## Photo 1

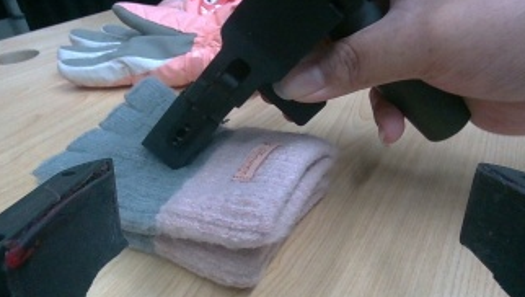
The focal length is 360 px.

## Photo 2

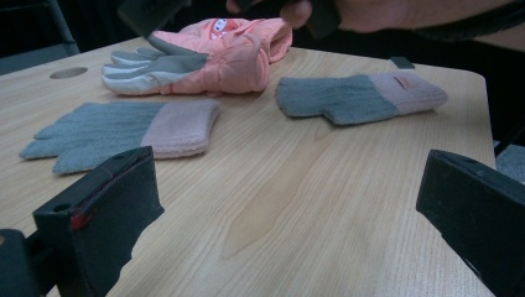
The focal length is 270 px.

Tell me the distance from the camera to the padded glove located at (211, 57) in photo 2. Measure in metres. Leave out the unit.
0.304

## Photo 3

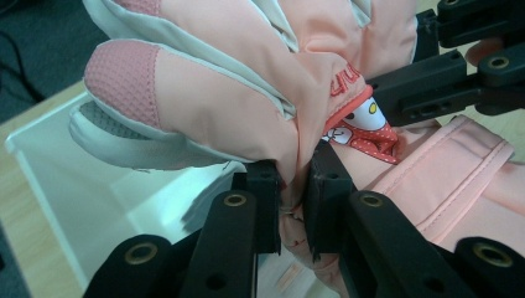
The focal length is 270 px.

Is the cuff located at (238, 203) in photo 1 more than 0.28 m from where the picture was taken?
No

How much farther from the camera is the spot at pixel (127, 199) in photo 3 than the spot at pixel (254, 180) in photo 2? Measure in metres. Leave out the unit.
0.142

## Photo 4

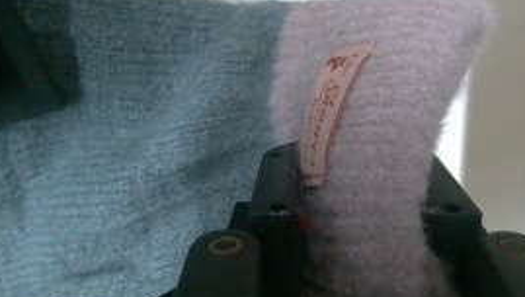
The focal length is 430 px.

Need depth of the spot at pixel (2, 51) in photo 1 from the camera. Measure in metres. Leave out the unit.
0.418

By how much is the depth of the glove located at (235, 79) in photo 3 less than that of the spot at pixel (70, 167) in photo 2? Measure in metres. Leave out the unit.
0.123

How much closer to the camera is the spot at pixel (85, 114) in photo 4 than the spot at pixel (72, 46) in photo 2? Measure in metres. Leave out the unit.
1.297

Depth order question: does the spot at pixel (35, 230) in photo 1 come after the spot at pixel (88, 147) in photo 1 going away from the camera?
No

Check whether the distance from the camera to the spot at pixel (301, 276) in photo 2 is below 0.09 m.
No

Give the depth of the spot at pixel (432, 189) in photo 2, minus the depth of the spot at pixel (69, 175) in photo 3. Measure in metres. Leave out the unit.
-0.179

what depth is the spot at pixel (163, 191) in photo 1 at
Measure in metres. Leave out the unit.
0.163

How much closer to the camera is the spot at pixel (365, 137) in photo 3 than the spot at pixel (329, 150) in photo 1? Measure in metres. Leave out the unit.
0.078

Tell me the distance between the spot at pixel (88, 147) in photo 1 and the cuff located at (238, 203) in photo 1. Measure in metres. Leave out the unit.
0.109

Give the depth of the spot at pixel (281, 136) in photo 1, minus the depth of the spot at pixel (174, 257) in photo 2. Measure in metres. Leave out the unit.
0.038

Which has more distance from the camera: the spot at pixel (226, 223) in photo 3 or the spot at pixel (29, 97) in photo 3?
spot at pixel (29, 97) in photo 3

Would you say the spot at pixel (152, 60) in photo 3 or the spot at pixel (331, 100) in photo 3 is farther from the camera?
spot at pixel (331, 100) in photo 3

